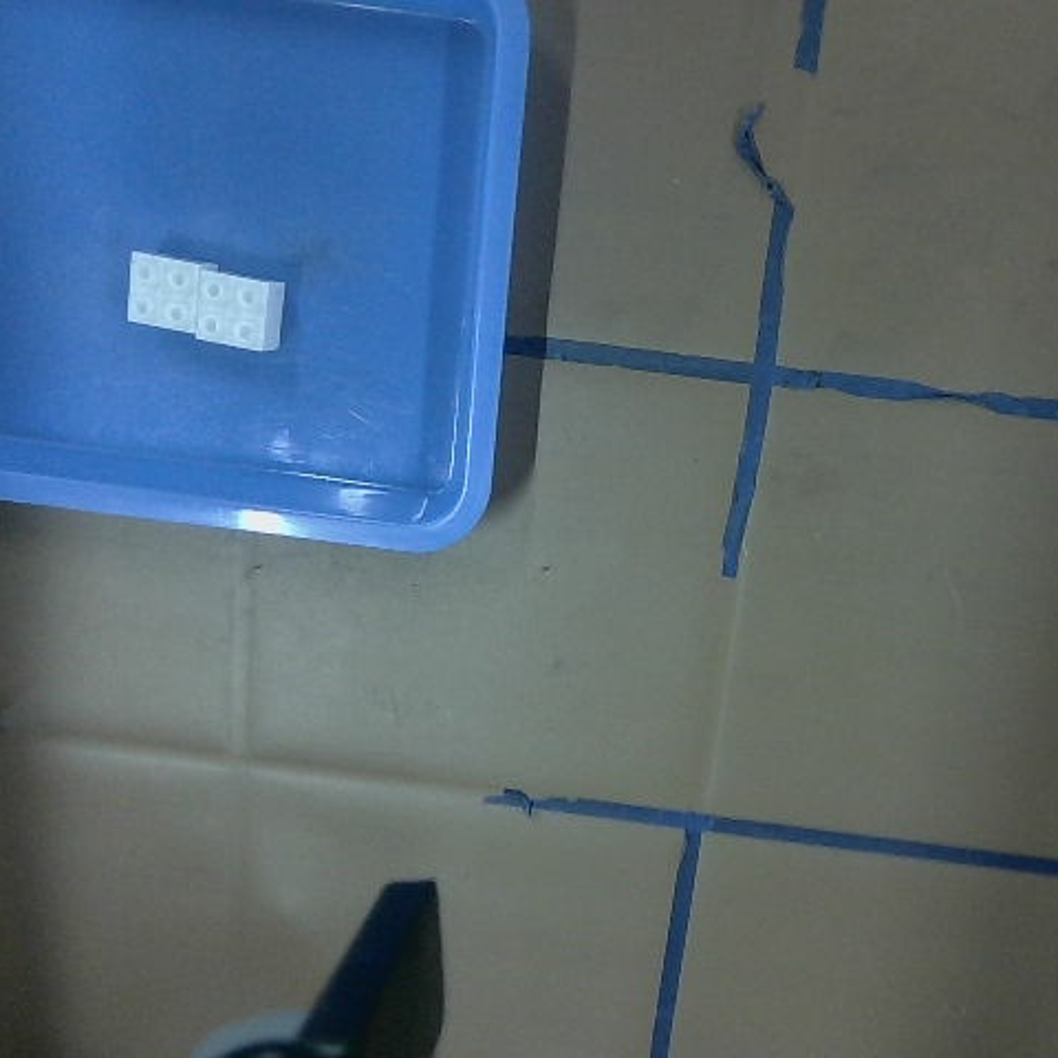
Prompt: Would the block at (236, 307) go between two walls 2 centimeters apart? Return a boolean.
Response: False

Prompt: How far from the camera would you say the blue tray at (309, 144) is in centimeters? Reply in plain English.
Response: That's 47.3 centimeters.

Prompt: Where along the depth axis is the block at (236, 307), counting from the camera in centimeters? Reply in plain English.
Response: Roughly 47.3 centimeters from the viewpoint.

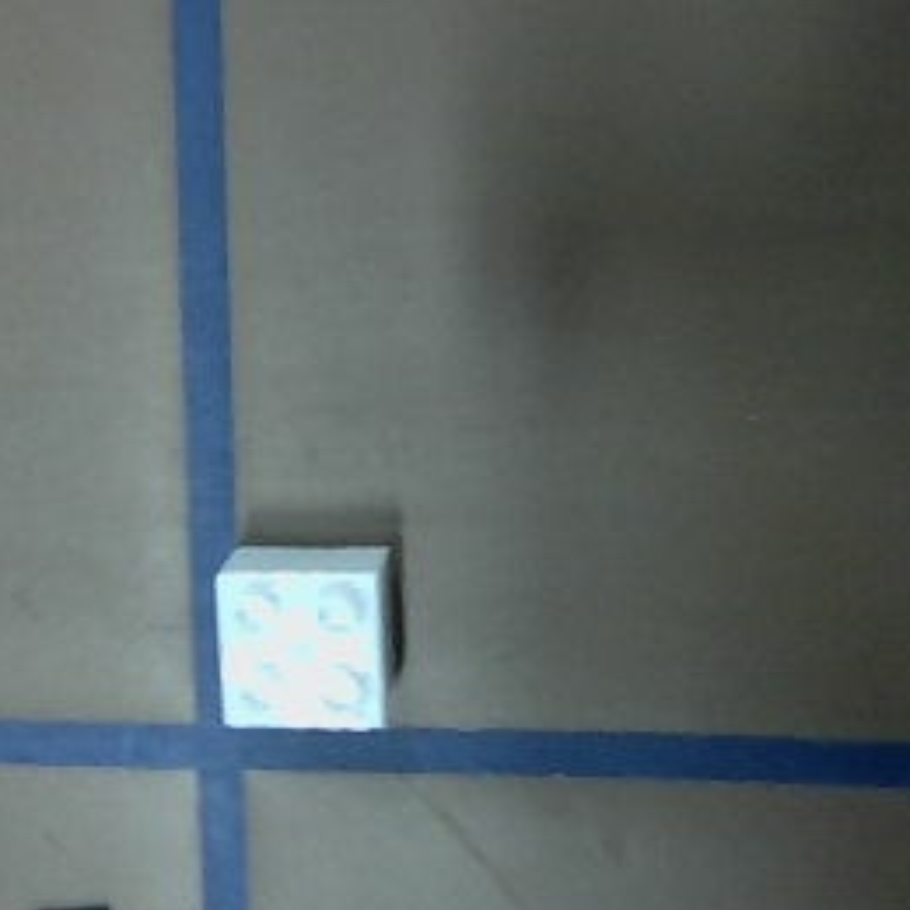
Prompt: How far from the camera would you say the block at (302, 614) is in centimeters? Reply in plain English.
Response: That's 32.5 centimeters.

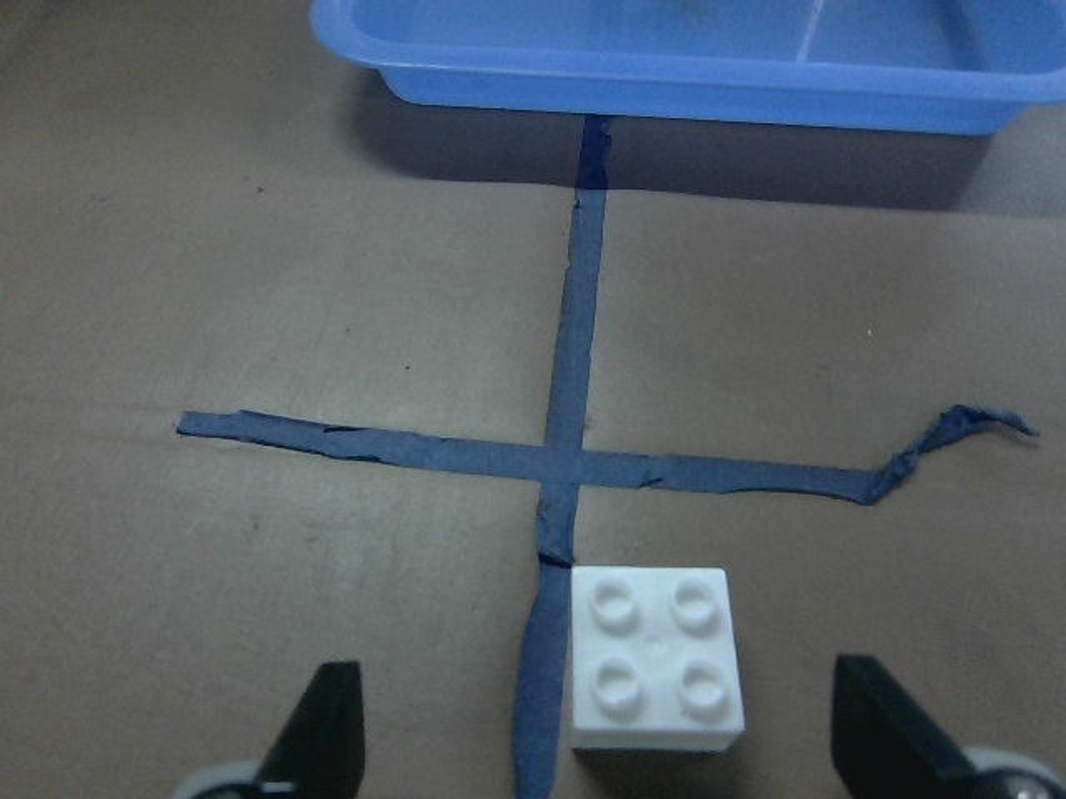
Prompt: How far from the camera would you say the block at (657, 678) is in centimeters? Reply in plain English.
Response: That's 14.8 centimeters.

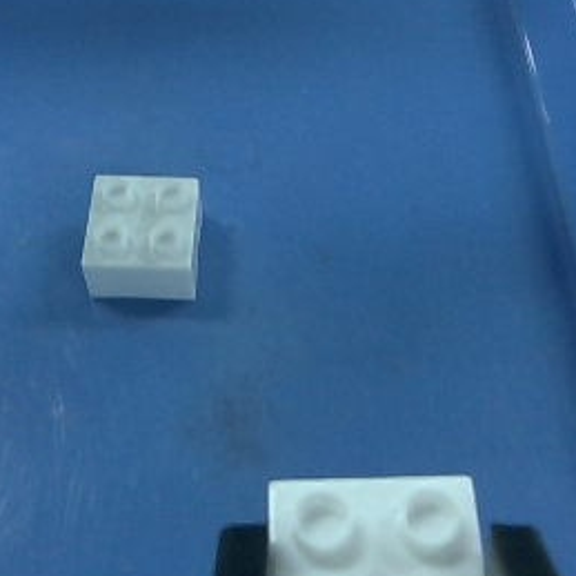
Prompt: How far from the camera would you say the block at (143, 230) is in centimeters? Reply in plain English.
Response: That's 30.7 centimeters.

